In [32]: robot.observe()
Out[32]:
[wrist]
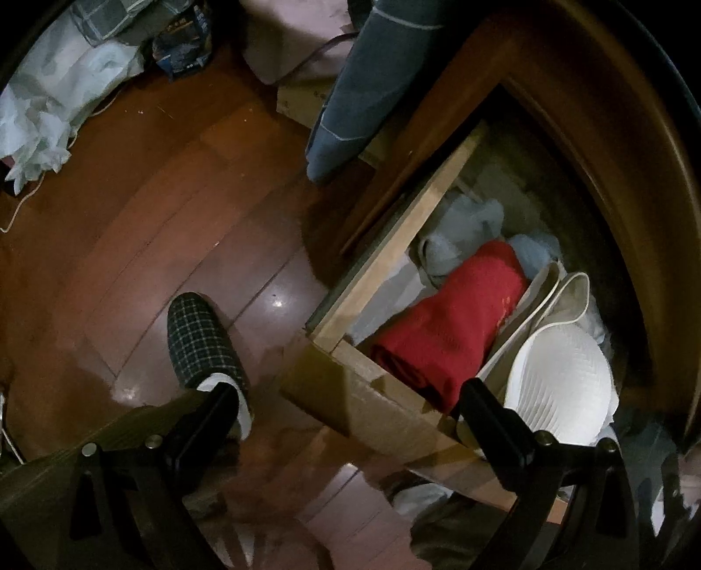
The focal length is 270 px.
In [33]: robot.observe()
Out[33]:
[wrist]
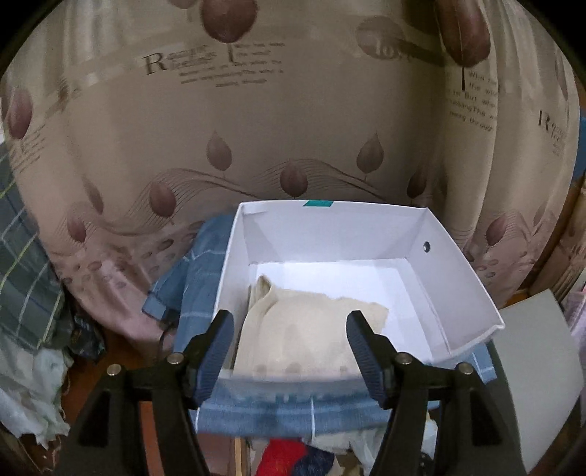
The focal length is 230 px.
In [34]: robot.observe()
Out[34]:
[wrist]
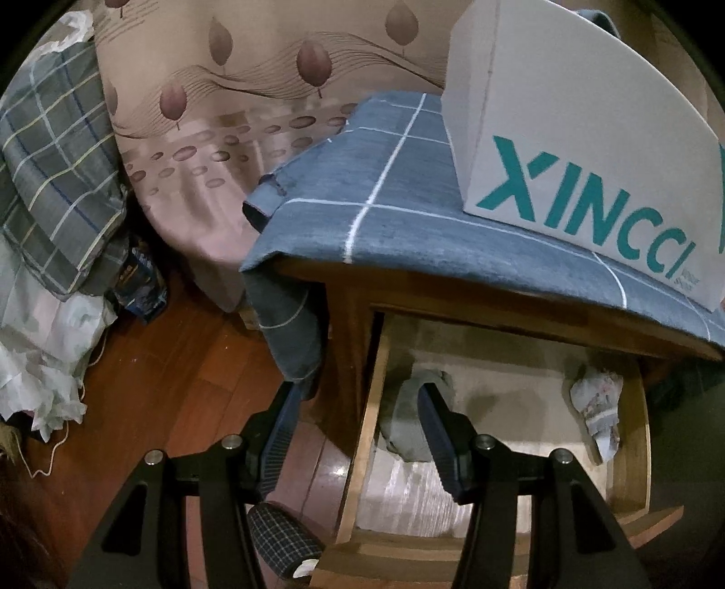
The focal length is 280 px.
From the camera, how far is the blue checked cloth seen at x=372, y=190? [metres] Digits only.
0.129
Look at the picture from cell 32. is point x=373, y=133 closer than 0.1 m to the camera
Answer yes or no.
No
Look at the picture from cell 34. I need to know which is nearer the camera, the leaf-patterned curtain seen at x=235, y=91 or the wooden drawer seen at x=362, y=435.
wooden drawer
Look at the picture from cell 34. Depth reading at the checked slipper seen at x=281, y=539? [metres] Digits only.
0.327
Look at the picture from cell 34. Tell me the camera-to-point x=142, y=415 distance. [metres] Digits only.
0.493
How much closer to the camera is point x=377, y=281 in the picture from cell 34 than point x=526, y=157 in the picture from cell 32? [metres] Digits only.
0.075
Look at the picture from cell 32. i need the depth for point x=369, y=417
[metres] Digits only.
0.109
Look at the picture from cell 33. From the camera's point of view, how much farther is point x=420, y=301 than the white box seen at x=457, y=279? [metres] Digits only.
0.070
